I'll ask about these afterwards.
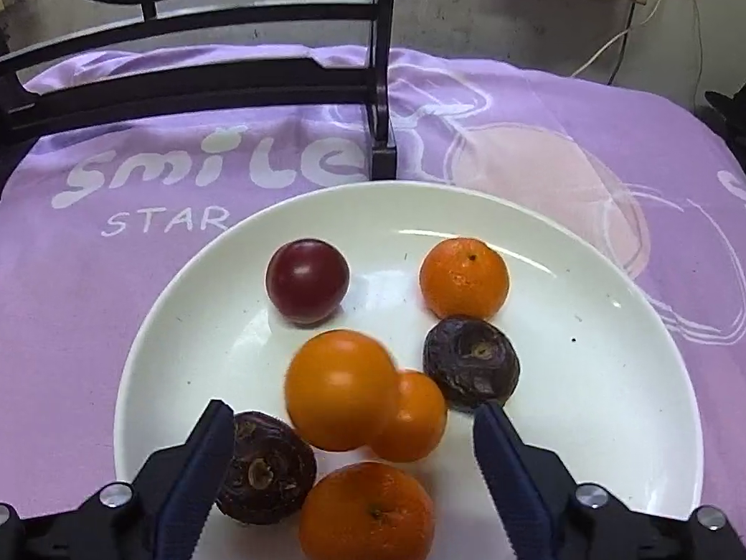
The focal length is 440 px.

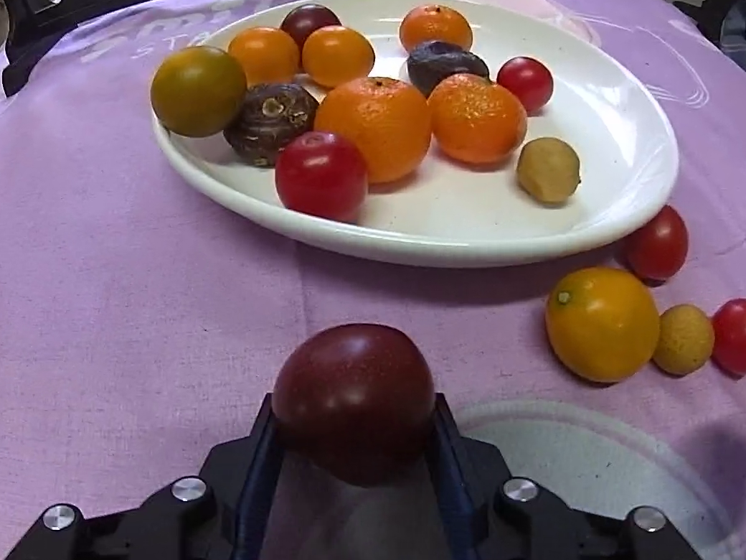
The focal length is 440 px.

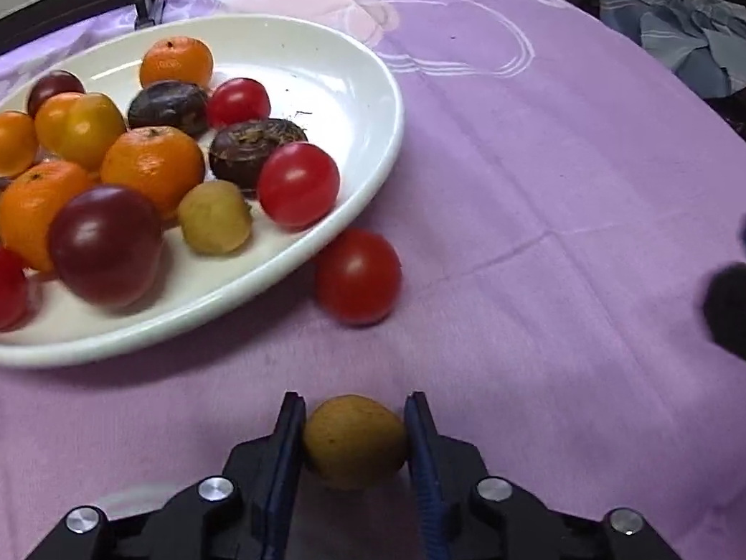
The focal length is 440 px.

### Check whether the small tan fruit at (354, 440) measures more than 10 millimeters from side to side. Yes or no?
yes

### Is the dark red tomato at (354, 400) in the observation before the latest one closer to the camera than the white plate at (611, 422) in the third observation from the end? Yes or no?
yes

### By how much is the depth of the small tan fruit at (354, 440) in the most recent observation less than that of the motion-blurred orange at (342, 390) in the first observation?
25 millimeters

